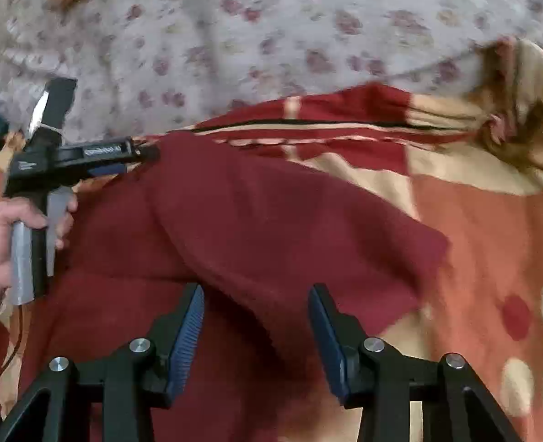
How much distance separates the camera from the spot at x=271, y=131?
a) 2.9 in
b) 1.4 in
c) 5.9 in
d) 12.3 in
d)
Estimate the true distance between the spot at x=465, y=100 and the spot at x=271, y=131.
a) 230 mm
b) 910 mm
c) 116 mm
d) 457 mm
a)
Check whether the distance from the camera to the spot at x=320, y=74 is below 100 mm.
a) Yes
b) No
b)
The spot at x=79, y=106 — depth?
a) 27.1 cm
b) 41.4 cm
b)
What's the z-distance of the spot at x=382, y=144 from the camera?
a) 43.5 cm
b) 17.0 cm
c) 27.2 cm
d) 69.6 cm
c)
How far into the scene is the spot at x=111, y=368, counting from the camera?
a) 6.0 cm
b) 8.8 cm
a)
